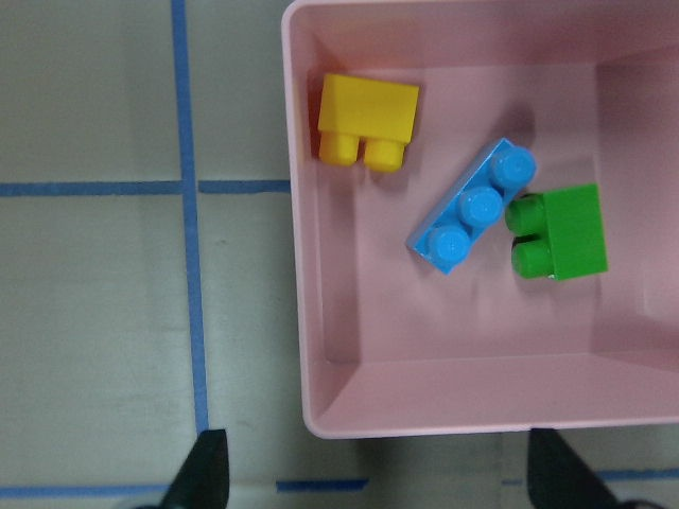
What's the z-distance of pixel 267,206 from the camera? A rough figure will do. About 15 inches
Please estimate how far pixel 24,333 lies from pixel 267,206. A rough figure will do. About 9 inches
Kindly provide the distance between pixel 555,256 and pixel 400,478. A rough figure will do. About 9 inches
camera distance: pixel 555,256 less than pixel 400,478? True or false? True
Guess how far pixel 24,333 is from the lens. A rough figure will do. About 15 inches
Estimate depth: pixel 333,242. A rough figure will do. About 15 inches
